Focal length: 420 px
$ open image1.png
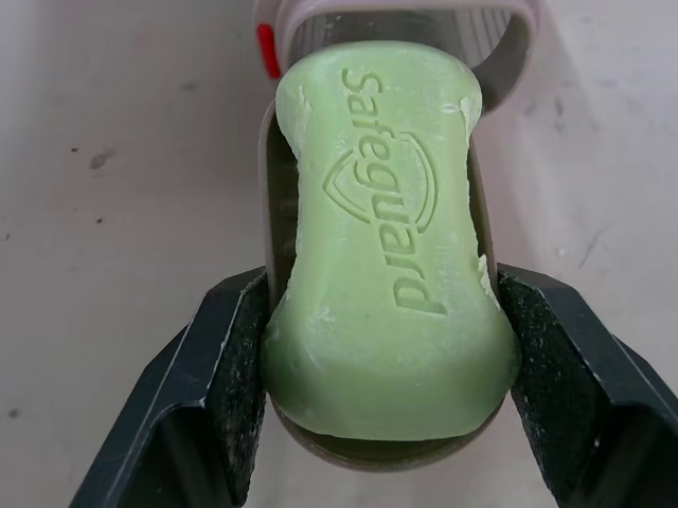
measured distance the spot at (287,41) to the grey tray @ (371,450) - 3.7 inches
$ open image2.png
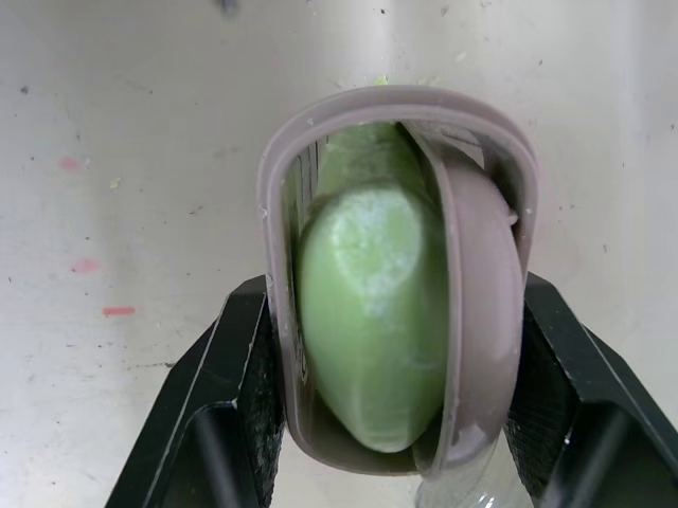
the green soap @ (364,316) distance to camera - 2.3 inches
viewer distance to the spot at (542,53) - 5.4 inches
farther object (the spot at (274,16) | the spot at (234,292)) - the spot at (274,16)
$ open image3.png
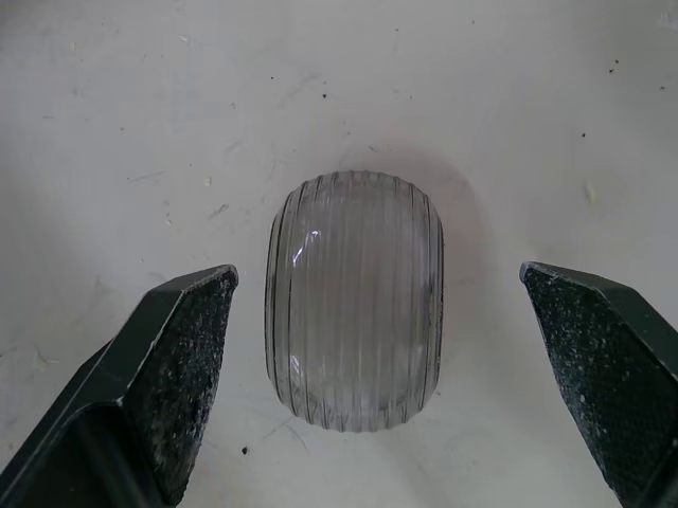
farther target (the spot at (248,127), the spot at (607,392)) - the spot at (248,127)
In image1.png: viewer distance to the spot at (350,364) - 2.8 inches
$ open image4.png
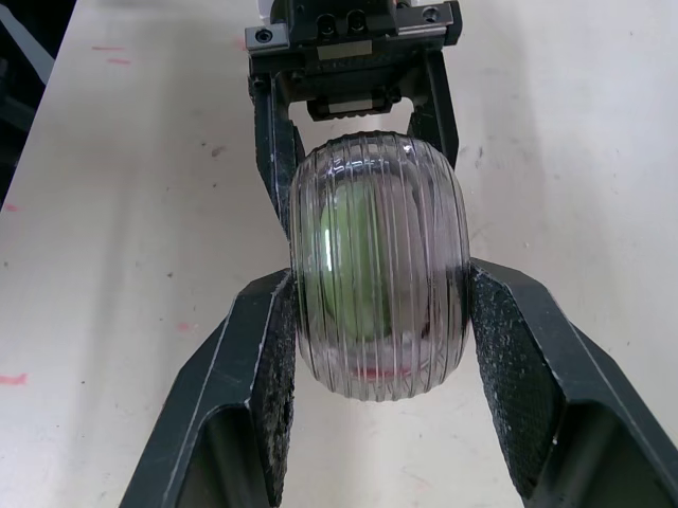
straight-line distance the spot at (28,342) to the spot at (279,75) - 7.4 inches
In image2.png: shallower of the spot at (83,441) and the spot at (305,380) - the spot at (305,380)
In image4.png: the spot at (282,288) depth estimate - 3.5 inches
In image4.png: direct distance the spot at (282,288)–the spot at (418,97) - 4.1 inches
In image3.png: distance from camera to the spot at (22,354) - 4.9 inches
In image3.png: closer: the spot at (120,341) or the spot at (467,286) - the spot at (120,341)
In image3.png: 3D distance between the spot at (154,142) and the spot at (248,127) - 1.1 inches
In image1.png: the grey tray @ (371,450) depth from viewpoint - 3.1 inches
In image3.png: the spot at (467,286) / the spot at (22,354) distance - 5.3 inches
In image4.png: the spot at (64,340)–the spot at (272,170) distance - 6.1 inches
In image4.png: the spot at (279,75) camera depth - 5.7 inches
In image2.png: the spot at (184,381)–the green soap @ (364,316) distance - 1.1 inches
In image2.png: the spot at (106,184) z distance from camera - 5.4 inches
